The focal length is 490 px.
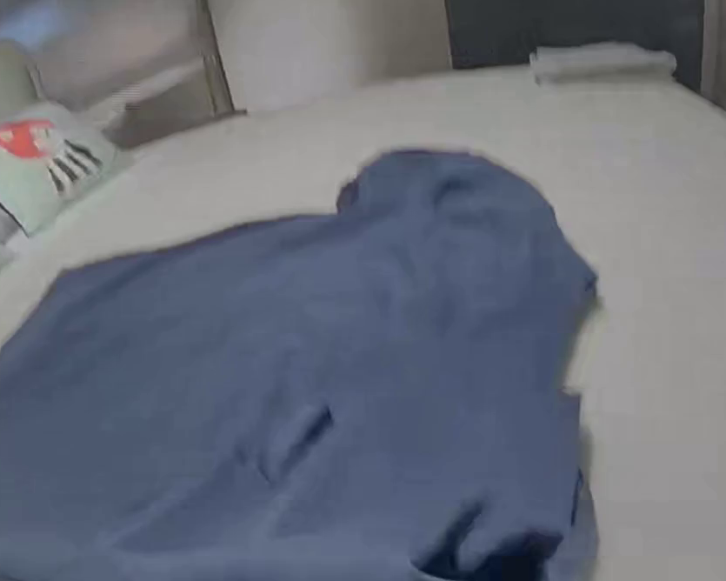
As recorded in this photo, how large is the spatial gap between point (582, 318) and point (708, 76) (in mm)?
3008

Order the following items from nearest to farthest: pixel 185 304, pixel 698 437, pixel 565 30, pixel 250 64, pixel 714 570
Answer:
pixel 714 570
pixel 698 437
pixel 185 304
pixel 565 30
pixel 250 64

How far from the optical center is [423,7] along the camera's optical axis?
2.54 metres

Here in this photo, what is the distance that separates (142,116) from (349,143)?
6.213ft

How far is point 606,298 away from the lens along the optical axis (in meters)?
0.31

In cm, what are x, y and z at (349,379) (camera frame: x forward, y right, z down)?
(29.4, -0.8, 5.2)

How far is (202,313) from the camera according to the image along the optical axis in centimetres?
42.1

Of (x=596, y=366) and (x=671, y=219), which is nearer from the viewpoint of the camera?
(x=596, y=366)

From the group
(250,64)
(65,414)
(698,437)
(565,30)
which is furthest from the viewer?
(250,64)

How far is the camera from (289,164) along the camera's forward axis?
2.557ft

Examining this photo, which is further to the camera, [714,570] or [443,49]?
[443,49]

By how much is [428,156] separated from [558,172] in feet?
0.48

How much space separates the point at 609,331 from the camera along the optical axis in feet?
0.92

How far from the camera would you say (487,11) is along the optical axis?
2488 millimetres

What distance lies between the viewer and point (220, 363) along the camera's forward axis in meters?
0.35

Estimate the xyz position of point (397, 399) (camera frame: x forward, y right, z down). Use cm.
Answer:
(26.9, 1.8, 6.0)

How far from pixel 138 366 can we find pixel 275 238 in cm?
18.5

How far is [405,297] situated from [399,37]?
8.972 feet

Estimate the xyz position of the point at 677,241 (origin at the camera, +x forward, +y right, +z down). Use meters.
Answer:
(0.351, 0.254, -0.051)

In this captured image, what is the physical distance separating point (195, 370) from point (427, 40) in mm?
2764

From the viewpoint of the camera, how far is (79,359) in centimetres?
42.7

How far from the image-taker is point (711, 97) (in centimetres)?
232.6
